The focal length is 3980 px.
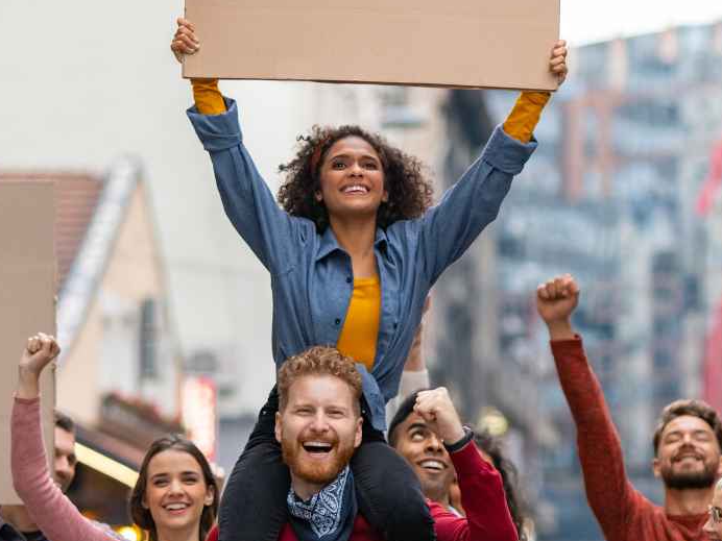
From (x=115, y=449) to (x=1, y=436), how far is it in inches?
1201

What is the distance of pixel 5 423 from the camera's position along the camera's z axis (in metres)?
13.2

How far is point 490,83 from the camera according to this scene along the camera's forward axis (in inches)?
479

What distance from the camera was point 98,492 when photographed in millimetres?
41247

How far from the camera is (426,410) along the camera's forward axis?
10399 mm

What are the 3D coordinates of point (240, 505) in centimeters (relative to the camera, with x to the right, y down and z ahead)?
(-32, 63, 1061)

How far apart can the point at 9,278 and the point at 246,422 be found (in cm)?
4875

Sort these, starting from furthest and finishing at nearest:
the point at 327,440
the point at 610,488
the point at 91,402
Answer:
the point at 91,402, the point at 610,488, the point at 327,440

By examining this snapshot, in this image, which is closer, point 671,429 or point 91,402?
point 671,429

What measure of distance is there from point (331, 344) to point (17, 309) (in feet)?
6.31

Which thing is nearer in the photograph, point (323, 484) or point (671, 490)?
point (323, 484)

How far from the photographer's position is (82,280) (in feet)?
167

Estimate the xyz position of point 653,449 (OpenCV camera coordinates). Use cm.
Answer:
(103, 63, 1398)

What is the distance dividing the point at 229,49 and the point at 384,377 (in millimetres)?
1207

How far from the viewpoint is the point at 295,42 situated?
12.3 meters

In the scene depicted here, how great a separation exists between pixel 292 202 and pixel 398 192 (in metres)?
0.34

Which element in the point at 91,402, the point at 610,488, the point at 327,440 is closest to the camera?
the point at 327,440

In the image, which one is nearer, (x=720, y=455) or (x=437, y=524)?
(x=437, y=524)

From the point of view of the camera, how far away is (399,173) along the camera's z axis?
506 inches

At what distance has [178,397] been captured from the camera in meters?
59.4

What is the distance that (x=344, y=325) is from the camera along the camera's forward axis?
11791 mm

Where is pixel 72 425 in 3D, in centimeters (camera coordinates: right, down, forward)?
(-108, 58, 1498)

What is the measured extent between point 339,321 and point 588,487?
5.41ft
